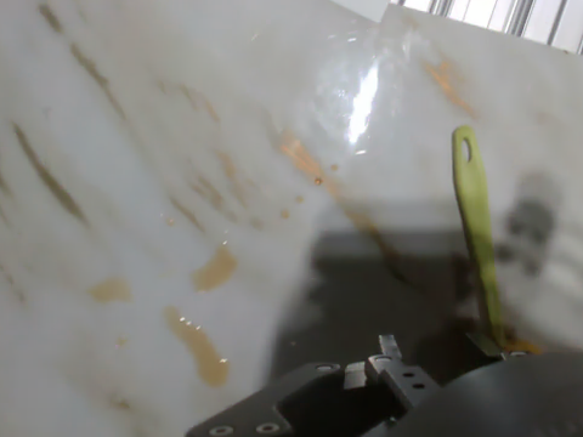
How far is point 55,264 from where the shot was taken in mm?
350

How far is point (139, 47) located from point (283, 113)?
9.3cm

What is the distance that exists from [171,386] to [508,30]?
29.6cm

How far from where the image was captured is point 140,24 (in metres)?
0.333

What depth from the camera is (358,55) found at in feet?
1.062

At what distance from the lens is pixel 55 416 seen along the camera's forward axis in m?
0.357

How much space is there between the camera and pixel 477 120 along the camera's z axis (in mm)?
321

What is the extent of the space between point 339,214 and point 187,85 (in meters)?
0.119

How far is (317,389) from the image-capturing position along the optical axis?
12.5cm

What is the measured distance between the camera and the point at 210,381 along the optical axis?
34.7 centimetres

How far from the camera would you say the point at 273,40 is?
1.074 ft

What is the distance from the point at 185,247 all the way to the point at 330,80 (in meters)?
0.134

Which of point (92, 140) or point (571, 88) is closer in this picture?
point (571, 88)

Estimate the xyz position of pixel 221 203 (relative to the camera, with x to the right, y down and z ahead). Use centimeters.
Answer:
(-4.2, -0.9, 33.8)

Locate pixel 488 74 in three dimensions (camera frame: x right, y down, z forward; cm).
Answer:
(11.7, -8.5, 31.8)

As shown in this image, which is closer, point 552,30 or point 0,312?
point 552,30

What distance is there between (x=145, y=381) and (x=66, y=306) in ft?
0.220

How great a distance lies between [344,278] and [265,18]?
162mm

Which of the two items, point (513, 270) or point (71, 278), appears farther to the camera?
point (71, 278)

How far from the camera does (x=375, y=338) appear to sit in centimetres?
33.7

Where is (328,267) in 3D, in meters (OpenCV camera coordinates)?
(0.023, 0.030, 0.336)
